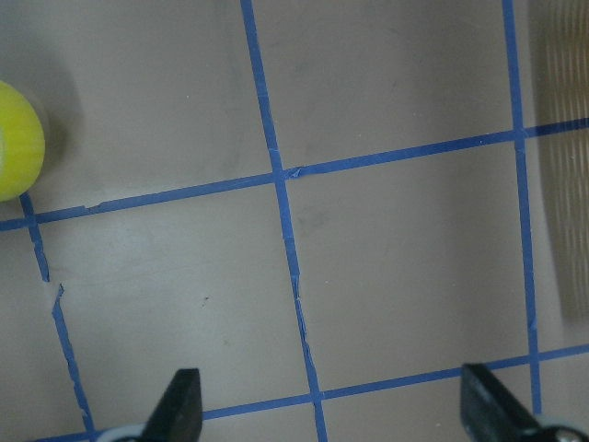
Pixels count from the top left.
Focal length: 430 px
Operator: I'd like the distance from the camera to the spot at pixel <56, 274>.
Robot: 43 cm
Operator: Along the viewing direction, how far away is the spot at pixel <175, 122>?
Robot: 40 cm
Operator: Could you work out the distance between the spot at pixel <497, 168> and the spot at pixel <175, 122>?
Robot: 32 cm
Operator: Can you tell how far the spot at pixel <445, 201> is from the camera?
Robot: 43 cm
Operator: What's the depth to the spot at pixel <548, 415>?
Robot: 47 cm
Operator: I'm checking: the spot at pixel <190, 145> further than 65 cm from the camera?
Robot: No
